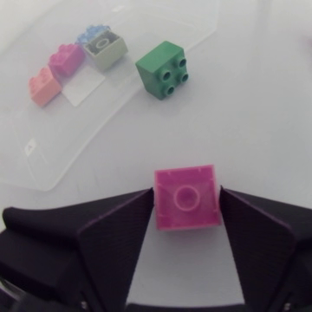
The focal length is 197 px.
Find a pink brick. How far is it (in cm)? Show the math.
Location: (187, 185)
Edges: (154, 202), (217, 195)
Size in pixels = √((217 - 154)² + (202 - 195)²) = 63 px
Actual size ≈ 3.2 cm
Distance = focal length × actual size / size in pixels = 197 × 3.2 / 63 = 10.0 cm
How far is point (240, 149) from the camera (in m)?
0.126
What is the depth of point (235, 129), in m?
0.133
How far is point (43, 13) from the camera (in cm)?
31.1
